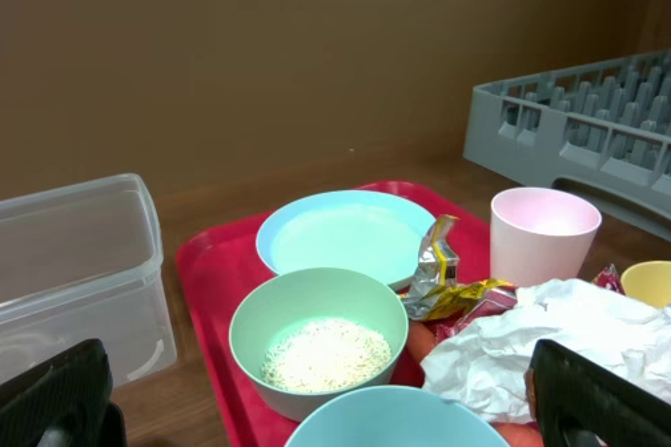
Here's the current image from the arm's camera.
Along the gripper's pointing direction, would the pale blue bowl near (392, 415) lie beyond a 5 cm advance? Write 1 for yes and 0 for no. 1
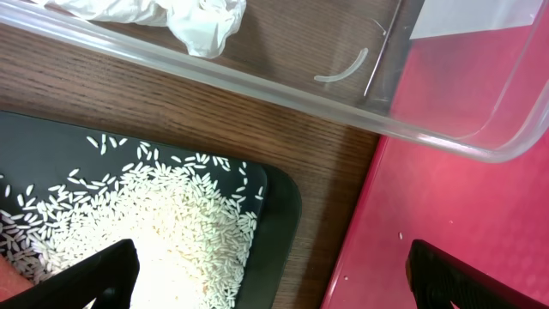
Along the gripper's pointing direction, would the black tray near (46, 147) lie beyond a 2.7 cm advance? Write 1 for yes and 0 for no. 1
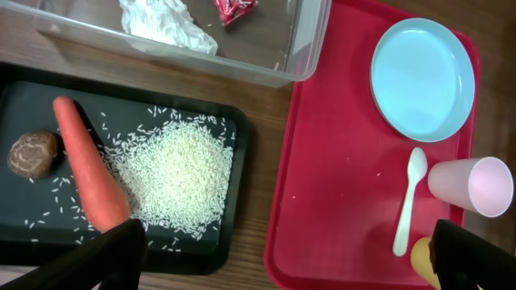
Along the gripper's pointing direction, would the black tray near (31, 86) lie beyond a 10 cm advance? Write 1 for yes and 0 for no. 1
